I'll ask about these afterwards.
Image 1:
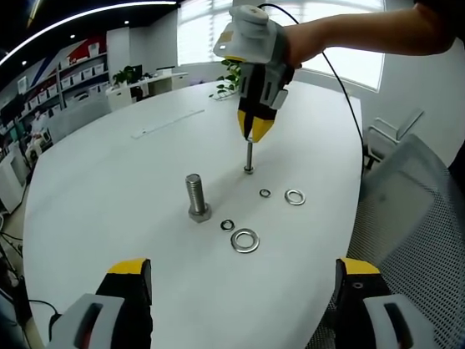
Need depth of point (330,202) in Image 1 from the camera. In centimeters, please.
~26.7 cm
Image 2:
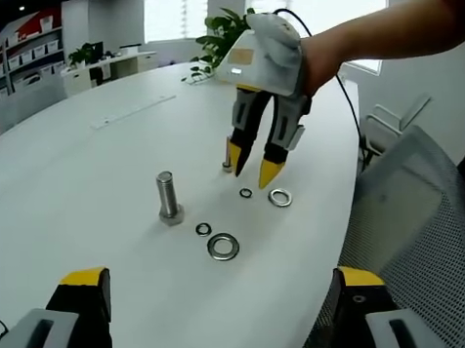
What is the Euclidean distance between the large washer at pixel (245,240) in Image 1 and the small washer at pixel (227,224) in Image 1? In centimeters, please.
~3.5 cm
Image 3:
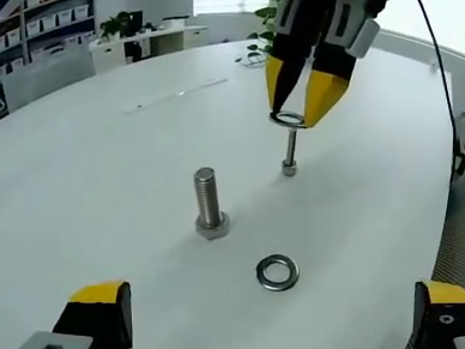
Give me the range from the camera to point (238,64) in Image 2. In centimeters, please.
~16.3 cm
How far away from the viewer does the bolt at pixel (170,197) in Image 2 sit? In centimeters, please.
~22.2 cm
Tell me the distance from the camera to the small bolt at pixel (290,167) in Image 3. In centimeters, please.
~30.8 cm
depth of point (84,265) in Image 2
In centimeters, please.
~17.4 cm
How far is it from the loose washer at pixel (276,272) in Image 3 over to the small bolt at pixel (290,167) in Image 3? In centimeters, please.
~14.3 cm
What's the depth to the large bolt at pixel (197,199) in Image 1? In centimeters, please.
~22.4 cm
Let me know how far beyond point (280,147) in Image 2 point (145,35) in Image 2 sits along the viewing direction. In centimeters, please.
~268.6 cm
